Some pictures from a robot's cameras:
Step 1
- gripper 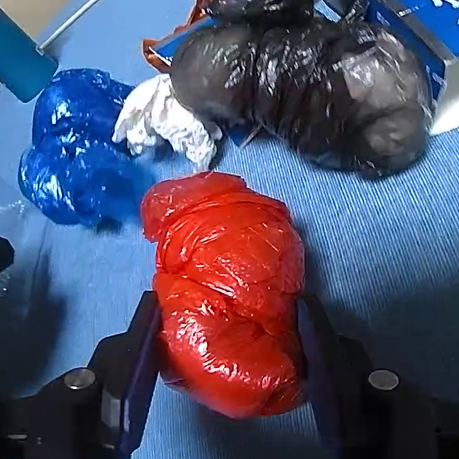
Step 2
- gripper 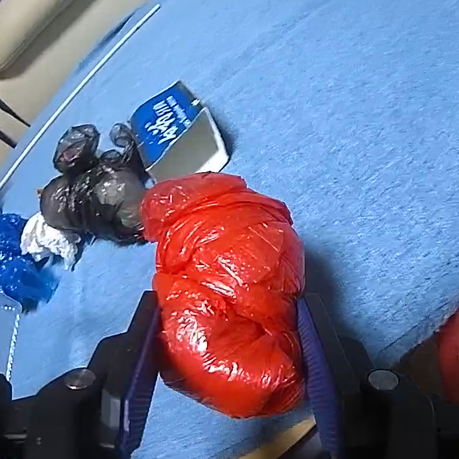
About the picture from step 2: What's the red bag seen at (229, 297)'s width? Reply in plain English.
I'd estimate 4.1 cm.
